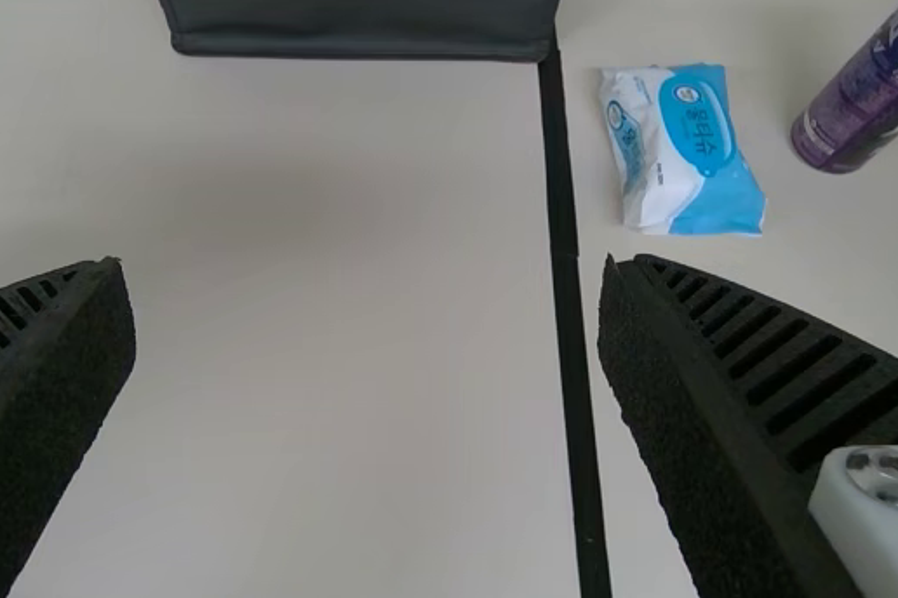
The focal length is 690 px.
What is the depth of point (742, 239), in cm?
47.9
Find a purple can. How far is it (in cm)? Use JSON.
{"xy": [886, 79], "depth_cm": 41.8}
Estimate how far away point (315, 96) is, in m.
0.525
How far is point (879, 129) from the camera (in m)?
0.448
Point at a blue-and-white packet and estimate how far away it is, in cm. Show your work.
Position in the image: (684, 155)
Edge pixels: (666, 68), (698, 234)
Apparent span = √((698 - 666)² + (234 - 68)²) = 169 px
Actual span ≈ 11.8 cm
Depth = focal length · actual span / apparent span = 690 · 11.8 / 169 = 48.2 cm
